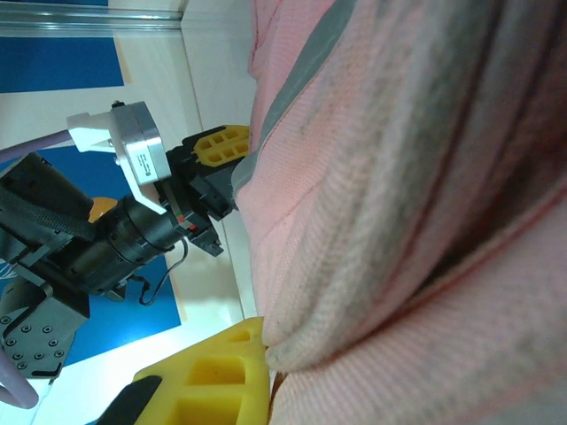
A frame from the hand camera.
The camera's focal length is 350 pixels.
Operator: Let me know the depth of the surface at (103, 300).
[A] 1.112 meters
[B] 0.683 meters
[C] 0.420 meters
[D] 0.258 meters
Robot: B
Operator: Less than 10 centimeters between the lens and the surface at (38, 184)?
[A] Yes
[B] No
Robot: B
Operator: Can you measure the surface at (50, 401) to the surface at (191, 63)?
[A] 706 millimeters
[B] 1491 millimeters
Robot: A
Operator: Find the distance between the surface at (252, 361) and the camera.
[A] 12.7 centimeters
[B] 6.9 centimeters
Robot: B
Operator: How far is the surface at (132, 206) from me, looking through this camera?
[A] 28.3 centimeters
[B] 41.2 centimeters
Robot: A
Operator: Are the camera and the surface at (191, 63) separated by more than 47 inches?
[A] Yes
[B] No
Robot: B
